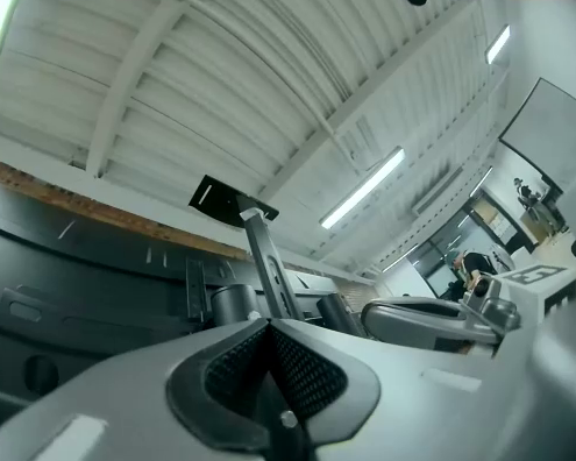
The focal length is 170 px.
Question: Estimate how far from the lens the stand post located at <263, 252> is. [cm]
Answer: 27.2 cm

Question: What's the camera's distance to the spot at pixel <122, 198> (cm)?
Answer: 90.5 cm

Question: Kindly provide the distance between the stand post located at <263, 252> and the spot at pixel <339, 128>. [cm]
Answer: 151.9 cm

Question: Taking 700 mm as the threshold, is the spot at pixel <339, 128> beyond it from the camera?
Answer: Yes

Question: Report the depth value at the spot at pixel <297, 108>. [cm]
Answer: 125.3 cm

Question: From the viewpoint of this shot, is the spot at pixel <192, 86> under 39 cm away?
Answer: No

